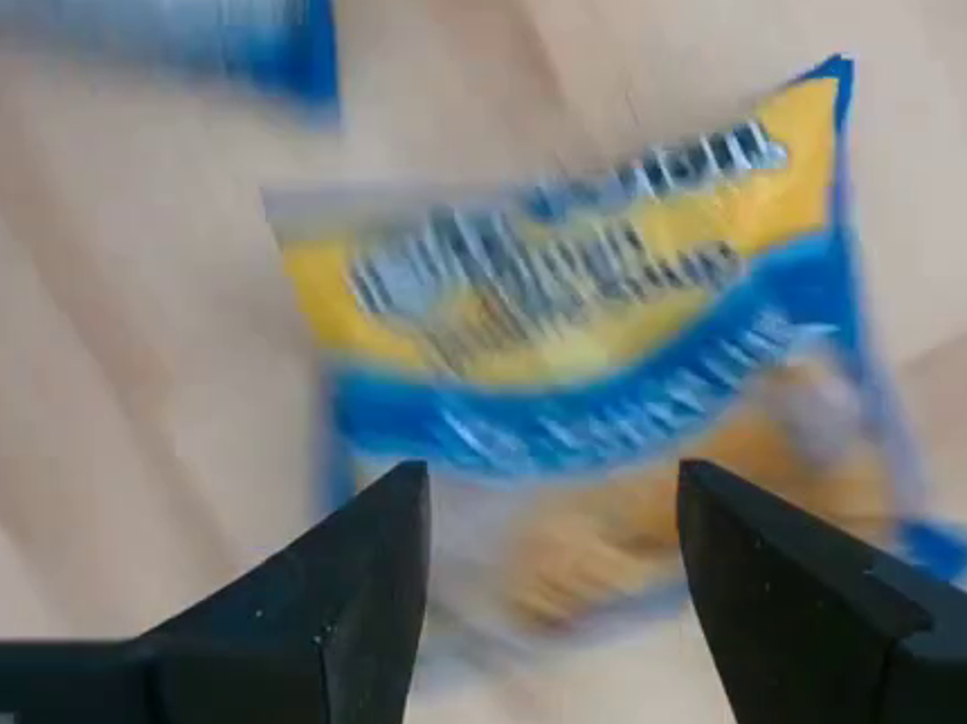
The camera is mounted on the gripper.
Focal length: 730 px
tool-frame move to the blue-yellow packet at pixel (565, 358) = Right: 0.4 centimetres, up: 0.5 centimetres, forward: 4.2 centimetres
